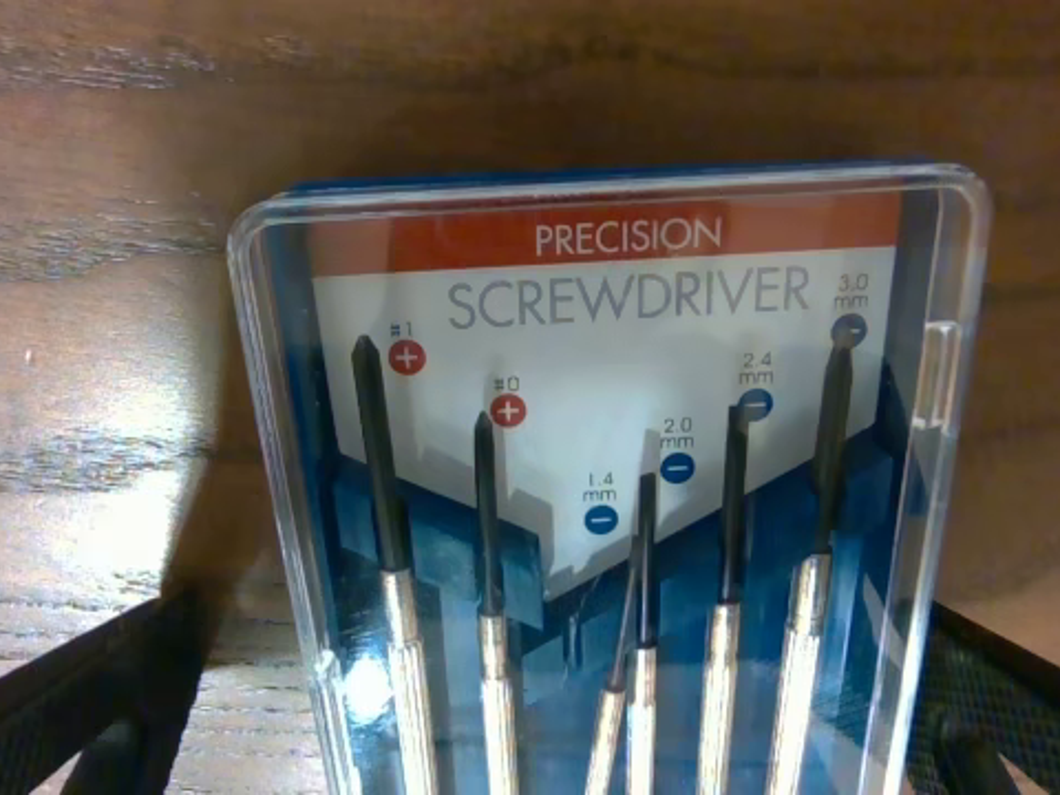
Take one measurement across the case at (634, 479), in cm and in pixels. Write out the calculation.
Actual size ≈ 8.1 cm
Edge pixels: (269, 482), (949, 477)
Size in the image = √((949 - 269)² + (482 - 477)²) = 680 px
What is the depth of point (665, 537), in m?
0.085
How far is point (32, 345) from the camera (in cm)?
8.3
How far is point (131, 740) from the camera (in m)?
0.085
